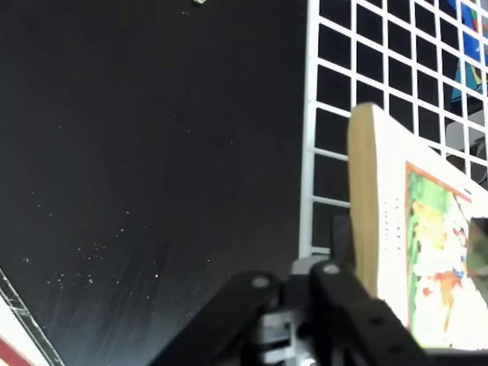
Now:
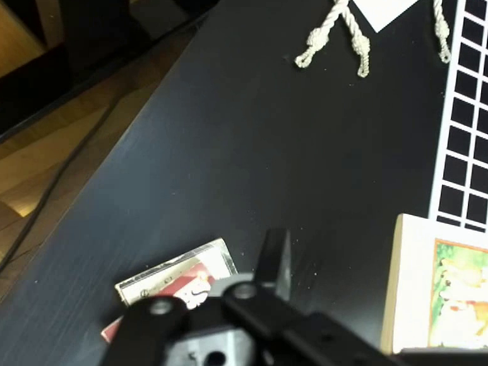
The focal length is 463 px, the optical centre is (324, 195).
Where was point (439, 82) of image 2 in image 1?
[301, 16]
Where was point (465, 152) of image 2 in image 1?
[345, 106]
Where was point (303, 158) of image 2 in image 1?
[120, 112]
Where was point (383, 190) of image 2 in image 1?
[243, 153]
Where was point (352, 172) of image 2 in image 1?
[197, 130]
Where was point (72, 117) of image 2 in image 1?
out of view
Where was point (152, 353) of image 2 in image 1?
on the gripper
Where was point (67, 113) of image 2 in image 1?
out of view
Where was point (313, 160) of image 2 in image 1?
[136, 115]
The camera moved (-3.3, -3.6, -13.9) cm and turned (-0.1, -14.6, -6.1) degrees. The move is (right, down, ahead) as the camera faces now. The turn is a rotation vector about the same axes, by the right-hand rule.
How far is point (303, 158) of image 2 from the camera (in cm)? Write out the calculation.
Same point in image 1: (120, 112)
Lens distortion: small
Corrected for the turn = (120, 112) rotated by (0.1, 14.6, 6.1) degrees = (258, 103)
Parallax in y = 103 − 158 = -55 px
Pixels from centre = 103 − 195 = -92 px
Depth = (focal length × move down − pixels from centre × move ahead) / parallax = (463 × (-3.6) − (-92) × (-13.9)) / (-55) = (-1666.8 − 1278.8) / (-55) = -2945.6 / (-55) = 53.6 cm
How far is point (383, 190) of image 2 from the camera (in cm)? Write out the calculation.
Same point in image 1: (243, 153)
Lens distortion: small
Corrected for the turn = (243, 153) rotated by (0.1, 14.6, 6.1) degrees = (367, 151)
Parallax in y = 151 − 190 = -39 px
Pixels from centre = 151 − 195 = -44 px
Depth = (focal length × move down − pixels from centre × move ahead) / parallax = (463 × (-3.6) − (-44) × (-13.9)) / (-39) = (-1666.8 − 611.6) / (-39) = -2278.4 / (-39) = 58.4 cm
